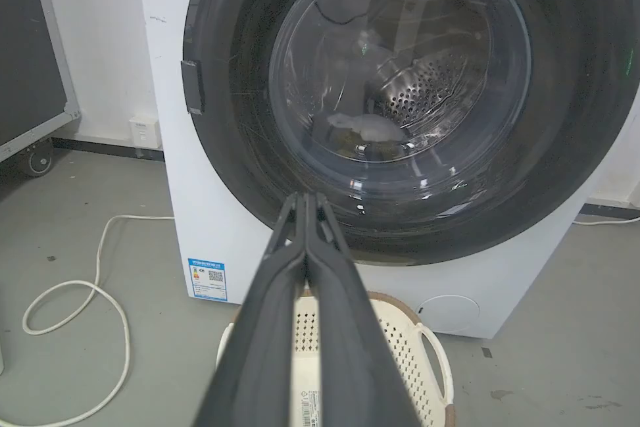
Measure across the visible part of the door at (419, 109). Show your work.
Actual size ≈ 48.5 cm
Edge pixels: (187, 109), (629, 109)
Apparent size = 629 - 187 = 442 px
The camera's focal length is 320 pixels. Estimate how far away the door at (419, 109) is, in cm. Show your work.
Depth = focal length × actual size / apparent size = 320 × 48.5 / 442 = 35.1 cm
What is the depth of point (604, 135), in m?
0.34
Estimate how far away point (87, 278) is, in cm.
70.1
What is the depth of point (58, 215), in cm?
87.3
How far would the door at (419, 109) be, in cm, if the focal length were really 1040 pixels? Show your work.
Depth = focal length × actual size / apparent size = 1040 × 48.5 / 442 = 114.1 cm
